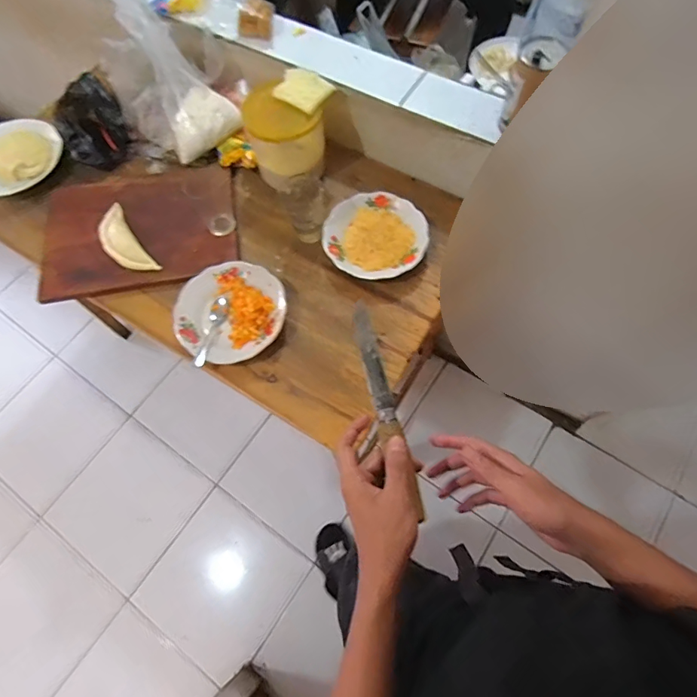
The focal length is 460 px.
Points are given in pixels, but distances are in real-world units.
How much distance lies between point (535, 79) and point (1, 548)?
6.106 feet

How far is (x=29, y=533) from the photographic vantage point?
1434mm

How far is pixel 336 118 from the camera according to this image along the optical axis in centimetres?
94.3

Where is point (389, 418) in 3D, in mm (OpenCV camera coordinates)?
(43, 74, 486)

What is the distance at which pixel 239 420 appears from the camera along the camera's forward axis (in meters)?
1.561

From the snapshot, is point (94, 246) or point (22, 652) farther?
point (22, 652)

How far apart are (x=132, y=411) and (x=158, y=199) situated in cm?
91.7

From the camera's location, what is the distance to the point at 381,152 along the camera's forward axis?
995 mm

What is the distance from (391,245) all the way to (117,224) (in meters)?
0.548

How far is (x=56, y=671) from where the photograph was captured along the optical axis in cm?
133.0

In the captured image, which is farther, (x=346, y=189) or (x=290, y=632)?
(x=290, y=632)

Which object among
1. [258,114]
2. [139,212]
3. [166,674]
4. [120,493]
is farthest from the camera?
[120,493]

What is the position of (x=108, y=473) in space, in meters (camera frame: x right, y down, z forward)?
(-0.804, 0.416, 1.538)

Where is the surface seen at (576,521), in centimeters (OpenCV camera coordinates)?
(20.7, 15.6, 41.9)

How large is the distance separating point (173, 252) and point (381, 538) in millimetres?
727

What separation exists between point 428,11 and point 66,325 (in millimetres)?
1770

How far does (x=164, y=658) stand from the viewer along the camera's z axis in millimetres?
1336

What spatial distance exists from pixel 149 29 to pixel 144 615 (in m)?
1.486

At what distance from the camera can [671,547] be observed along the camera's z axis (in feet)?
4.489

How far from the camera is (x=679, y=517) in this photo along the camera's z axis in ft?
4.520

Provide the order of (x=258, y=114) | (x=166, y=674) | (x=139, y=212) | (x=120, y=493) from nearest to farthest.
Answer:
(x=258, y=114), (x=139, y=212), (x=166, y=674), (x=120, y=493)

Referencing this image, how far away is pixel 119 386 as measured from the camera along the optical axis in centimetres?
162.8

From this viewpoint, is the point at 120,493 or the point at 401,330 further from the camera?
the point at 120,493
